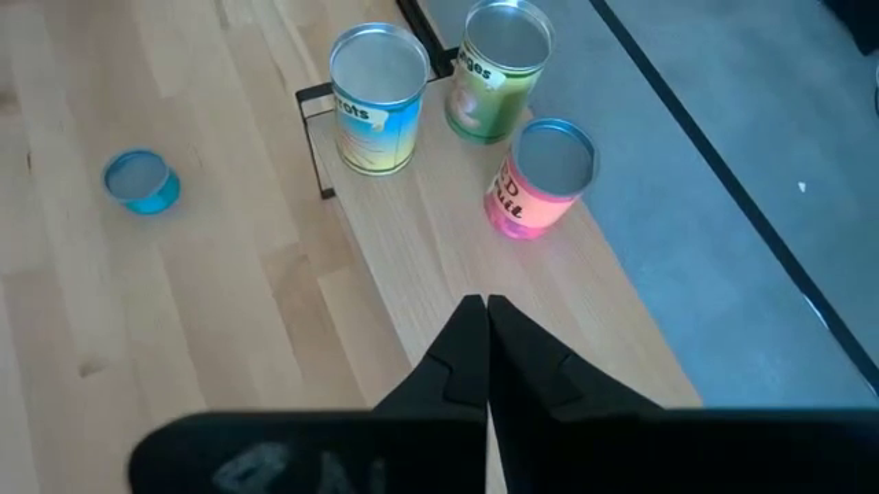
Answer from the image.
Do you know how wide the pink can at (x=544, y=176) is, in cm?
About 5.6 centimeters.
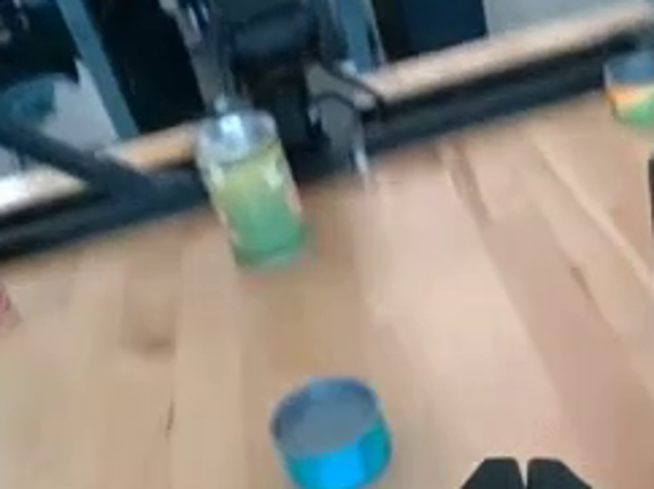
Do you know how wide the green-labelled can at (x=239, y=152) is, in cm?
About 6.1 centimeters.
